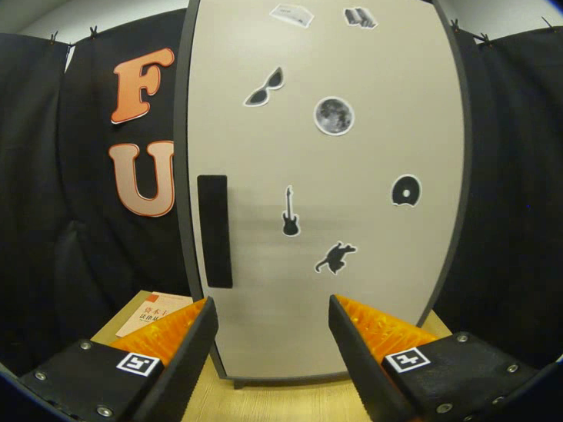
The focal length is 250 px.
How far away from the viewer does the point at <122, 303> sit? Close to 82.6 cm.
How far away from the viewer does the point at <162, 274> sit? Close to 79.0 cm.
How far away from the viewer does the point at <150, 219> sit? Close to 73.6 cm.
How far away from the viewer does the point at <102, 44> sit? Close to 57.2 cm.
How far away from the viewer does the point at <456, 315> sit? Close to 87.3 cm.
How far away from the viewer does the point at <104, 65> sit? Close to 60.0 cm.
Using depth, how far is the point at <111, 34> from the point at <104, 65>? I'd say 18.0 cm.
